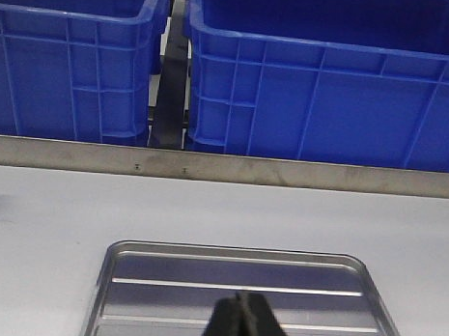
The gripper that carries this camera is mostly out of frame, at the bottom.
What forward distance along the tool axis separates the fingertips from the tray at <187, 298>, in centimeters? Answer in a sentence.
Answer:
The forward distance from the fingertips along the approach axis to the tray at <187, 298> is 23.8 cm.
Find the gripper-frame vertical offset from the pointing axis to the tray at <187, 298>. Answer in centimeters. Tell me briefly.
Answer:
Go 13.9 cm down.
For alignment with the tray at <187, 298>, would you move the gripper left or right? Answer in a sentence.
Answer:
Compared with the jaws, the tray at <187, 298> is off to the left.
